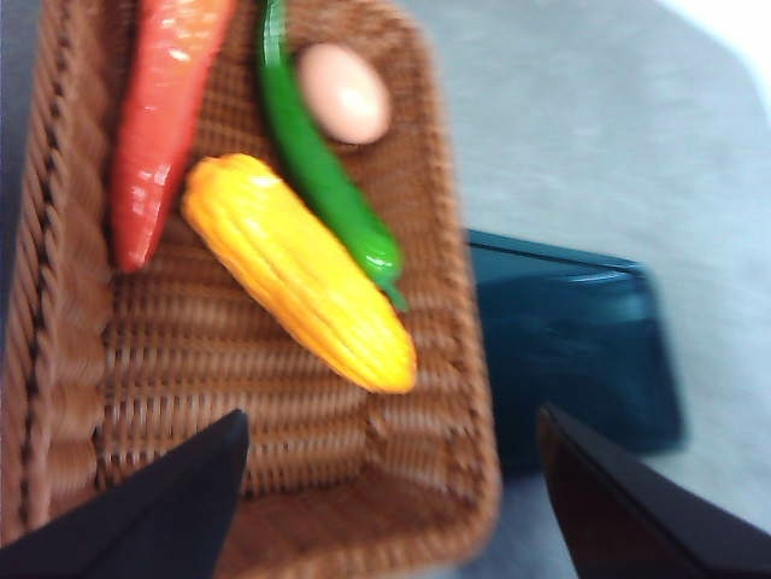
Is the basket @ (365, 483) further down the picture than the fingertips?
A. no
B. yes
B. yes
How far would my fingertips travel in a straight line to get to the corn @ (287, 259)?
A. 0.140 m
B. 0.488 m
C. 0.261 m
A. 0.140 m
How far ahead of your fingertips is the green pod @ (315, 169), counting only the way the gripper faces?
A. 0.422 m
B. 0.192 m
B. 0.192 m
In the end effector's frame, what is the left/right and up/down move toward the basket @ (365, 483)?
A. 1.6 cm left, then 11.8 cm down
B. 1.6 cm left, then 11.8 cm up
A. 1.6 cm left, then 11.8 cm down
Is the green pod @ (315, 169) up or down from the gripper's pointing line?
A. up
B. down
A. up
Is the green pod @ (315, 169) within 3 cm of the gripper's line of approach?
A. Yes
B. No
B. No
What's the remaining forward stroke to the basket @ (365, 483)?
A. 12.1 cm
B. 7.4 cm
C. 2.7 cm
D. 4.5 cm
A. 12.1 cm
